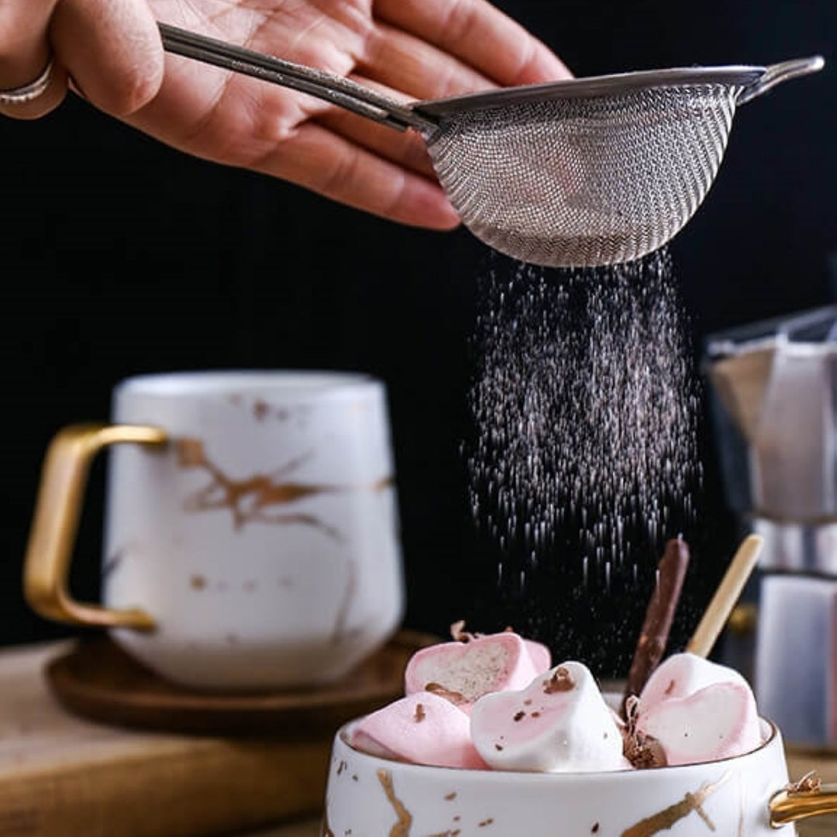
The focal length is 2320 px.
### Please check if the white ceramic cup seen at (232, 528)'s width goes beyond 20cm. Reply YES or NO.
NO

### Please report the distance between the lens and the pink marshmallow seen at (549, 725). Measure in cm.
about 47.1cm

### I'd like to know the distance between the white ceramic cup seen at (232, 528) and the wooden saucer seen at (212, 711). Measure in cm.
about 5.7cm

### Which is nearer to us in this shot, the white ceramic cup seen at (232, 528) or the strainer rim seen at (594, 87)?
the strainer rim

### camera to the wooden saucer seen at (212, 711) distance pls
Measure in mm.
about 682mm

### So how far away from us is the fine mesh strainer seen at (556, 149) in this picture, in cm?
about 56.5cm

